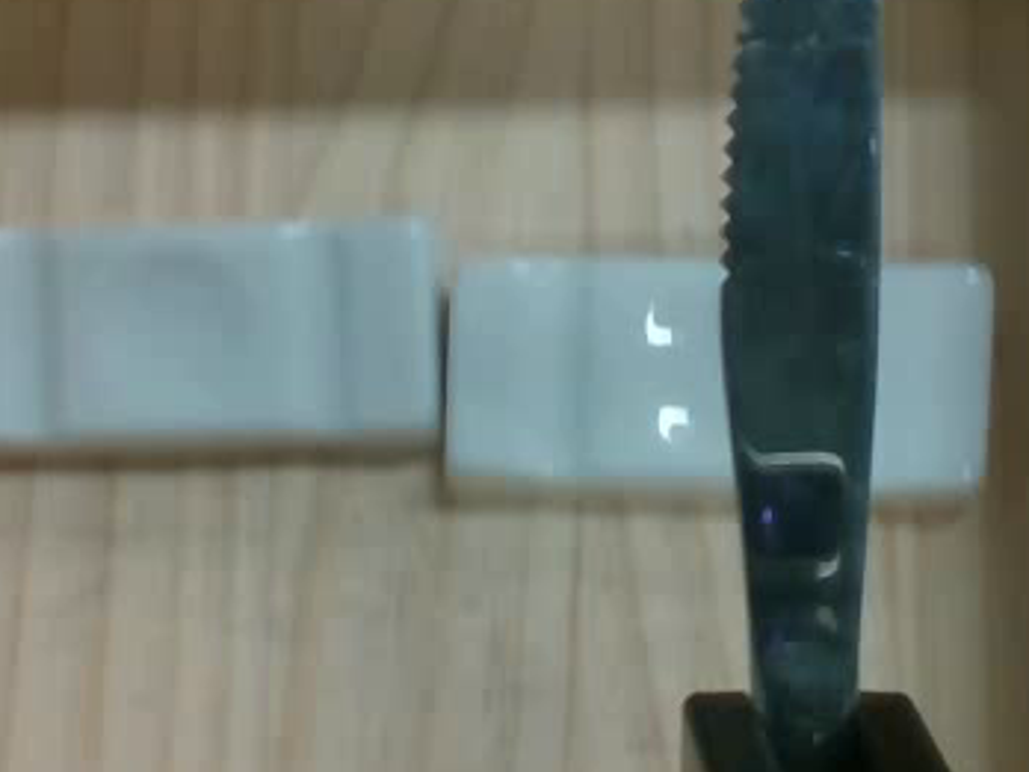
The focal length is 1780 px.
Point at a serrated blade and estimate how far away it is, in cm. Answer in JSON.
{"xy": [805, 122], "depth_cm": 16.6}
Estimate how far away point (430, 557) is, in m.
0.372
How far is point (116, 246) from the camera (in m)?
0.368
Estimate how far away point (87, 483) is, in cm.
38.1
